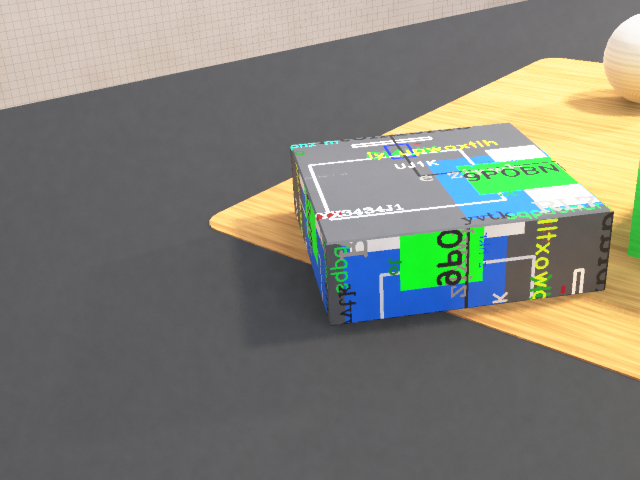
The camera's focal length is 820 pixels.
Question: Is pixel column 204, row 131 nearer the camera than pixel column 465, row 296 is? Return a boolean.
Answer: False

Question: distance from camera to the box at column 444, row 222?
Answer: 35.5 centimetres

Question: Now determine: pixel column 469, row 155 or pixel column 532, row 231, which is farther from the camera?
Answer: Pixel column 469, row 155

Question: what is distance of pixel column 223, row 350 to the camera
Answer: 35.1 centimetres

